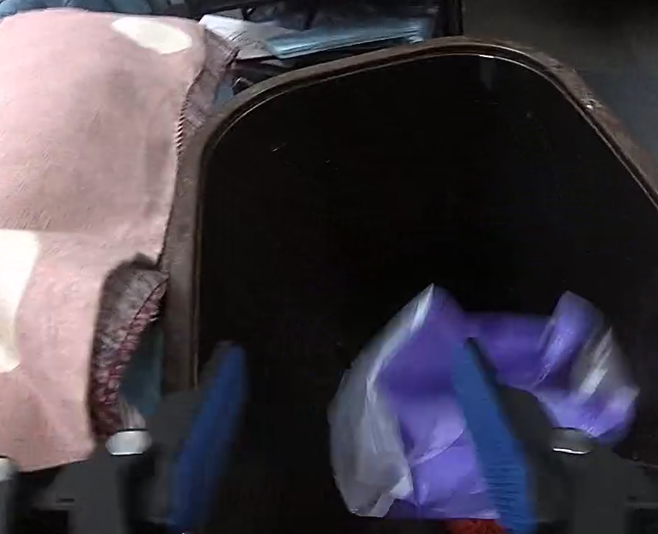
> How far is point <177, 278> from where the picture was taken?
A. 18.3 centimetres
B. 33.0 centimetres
A
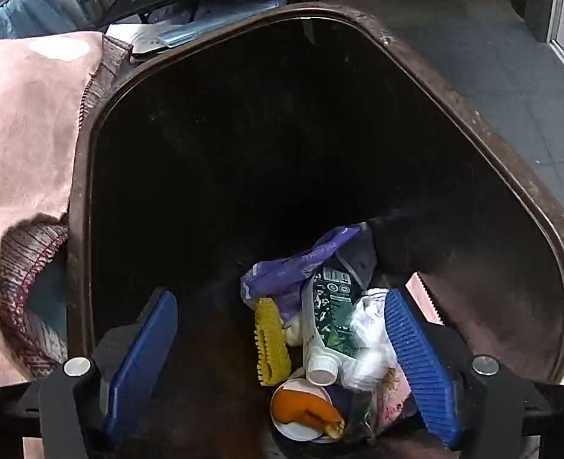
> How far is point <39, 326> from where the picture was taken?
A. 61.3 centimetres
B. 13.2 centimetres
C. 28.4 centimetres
B
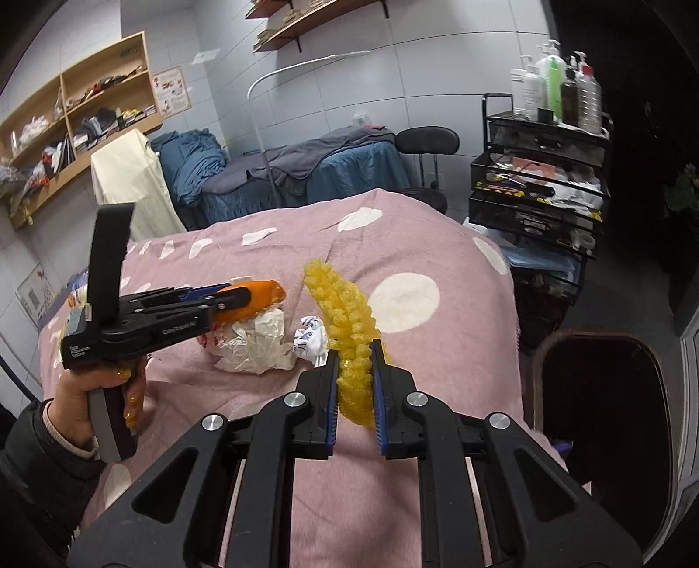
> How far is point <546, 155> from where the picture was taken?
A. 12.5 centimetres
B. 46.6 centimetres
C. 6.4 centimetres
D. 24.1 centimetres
B
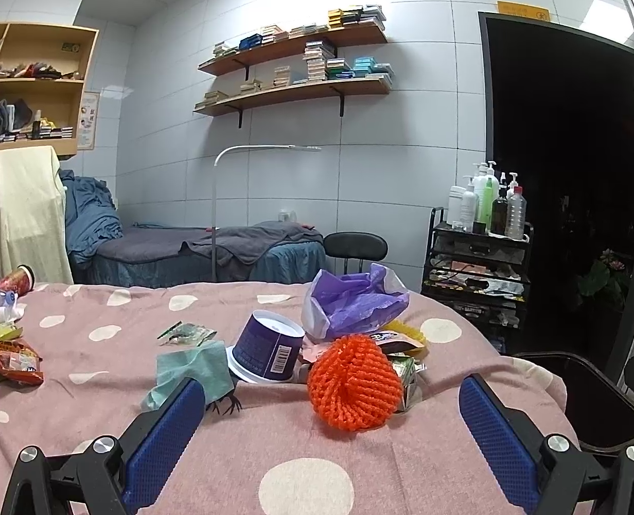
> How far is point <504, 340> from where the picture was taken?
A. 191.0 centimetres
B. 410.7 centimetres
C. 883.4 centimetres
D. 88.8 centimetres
D
